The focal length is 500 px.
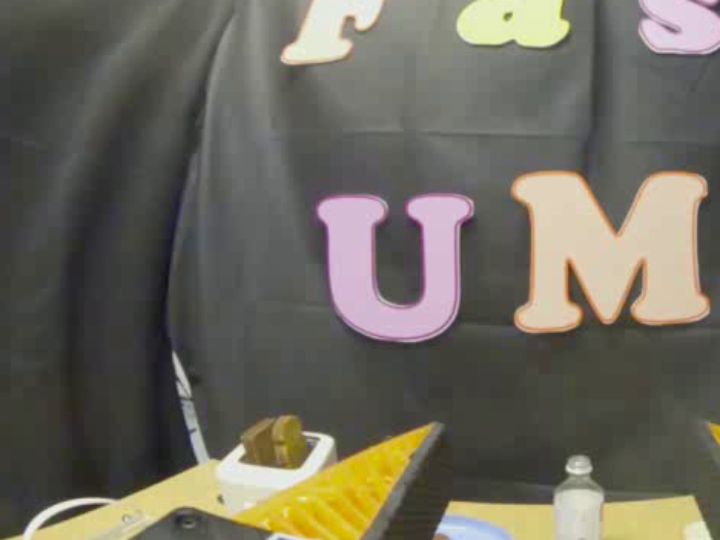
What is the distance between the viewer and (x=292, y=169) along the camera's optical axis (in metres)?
1.039

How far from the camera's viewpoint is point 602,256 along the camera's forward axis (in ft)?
2.549

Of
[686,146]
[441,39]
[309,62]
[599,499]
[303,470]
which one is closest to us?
[599,499]

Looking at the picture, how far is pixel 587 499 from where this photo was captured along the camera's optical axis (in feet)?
1.583

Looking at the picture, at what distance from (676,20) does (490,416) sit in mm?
970

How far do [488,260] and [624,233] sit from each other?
243mm

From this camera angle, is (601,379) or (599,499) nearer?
(599,499)

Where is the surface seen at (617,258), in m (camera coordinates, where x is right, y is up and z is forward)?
(0.430, 0.020, 0.766)

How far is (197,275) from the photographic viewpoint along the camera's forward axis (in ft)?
3.659

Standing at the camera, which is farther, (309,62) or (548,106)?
(309,62)

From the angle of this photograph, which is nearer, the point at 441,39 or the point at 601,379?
the point at 601,379

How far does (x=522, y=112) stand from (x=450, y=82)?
6.61 inches

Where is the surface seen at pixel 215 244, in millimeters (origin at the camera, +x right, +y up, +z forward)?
(-332, 56, 1101)

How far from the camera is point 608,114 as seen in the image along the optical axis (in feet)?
2.585

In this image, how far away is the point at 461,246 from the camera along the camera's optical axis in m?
0.881

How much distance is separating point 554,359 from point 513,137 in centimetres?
46.6

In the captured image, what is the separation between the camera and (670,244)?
729 mm

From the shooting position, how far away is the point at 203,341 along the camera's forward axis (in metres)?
1.110

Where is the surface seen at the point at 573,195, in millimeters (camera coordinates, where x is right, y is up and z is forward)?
(364, 149, 803)

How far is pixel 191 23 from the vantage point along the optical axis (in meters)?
1.088

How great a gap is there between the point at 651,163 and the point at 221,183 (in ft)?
2.951

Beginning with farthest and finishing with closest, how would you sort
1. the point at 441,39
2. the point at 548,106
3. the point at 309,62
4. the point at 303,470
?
1. the point at 309,62
2. the point at 441,39
3. the point at 548,106
4. the point at 303,470

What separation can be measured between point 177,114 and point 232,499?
0.938 metres
